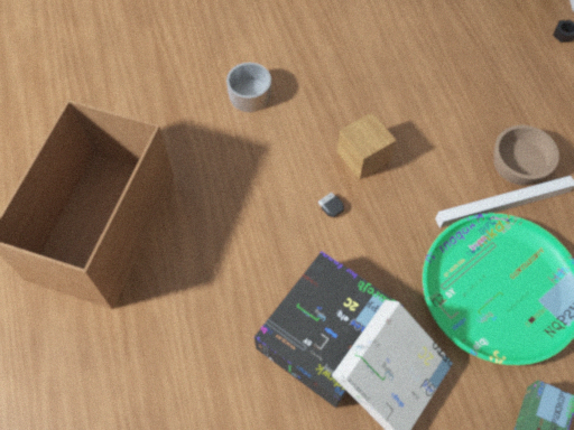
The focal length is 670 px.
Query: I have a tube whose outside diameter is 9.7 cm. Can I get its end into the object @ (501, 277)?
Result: Yep.
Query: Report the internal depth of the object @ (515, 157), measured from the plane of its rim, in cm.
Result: 1.9
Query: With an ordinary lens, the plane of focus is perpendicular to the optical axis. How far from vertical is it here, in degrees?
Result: 63
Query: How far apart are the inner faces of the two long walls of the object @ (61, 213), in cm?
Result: 9.8
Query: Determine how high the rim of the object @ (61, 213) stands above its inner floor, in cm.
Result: 10.2
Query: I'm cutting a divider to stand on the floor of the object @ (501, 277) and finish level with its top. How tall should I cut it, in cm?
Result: 1.4
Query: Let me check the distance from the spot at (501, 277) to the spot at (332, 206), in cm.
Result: 19.6
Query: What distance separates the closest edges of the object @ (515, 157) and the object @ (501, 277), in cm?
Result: 4.7
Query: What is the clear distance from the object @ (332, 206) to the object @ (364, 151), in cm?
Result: 3.7
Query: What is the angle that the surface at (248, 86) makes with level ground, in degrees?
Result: 1
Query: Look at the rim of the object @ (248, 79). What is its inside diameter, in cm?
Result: 4.7
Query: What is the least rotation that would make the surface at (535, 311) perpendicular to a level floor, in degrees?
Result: 90
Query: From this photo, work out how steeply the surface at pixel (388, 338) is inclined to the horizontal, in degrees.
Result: 38
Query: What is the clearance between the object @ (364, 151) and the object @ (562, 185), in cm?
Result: 8.7
